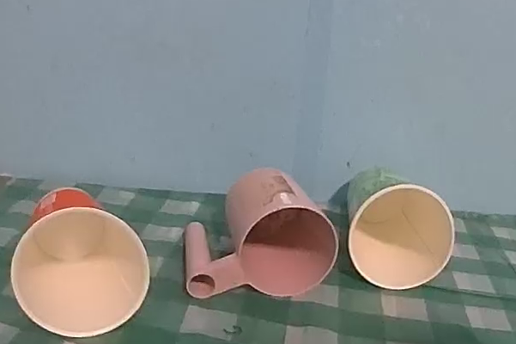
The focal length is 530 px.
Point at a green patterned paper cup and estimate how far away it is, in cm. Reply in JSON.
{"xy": [397, 236], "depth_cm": 44.3}
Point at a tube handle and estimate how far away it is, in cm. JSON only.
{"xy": [197, 262], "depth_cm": 39.1}
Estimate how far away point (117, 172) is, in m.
0.556
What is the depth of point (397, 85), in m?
0.509
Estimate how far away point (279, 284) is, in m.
0.395
